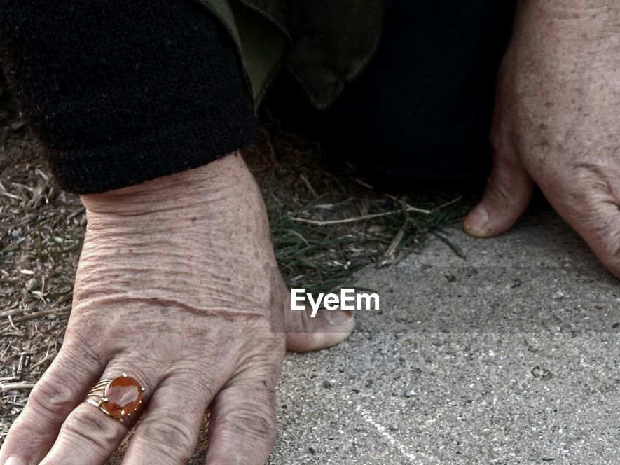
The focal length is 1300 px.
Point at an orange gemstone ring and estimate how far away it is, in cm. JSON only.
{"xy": [116, 396], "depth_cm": 49.9}
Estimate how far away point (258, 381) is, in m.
0.525
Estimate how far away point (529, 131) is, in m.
0.604
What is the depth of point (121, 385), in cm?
50.1
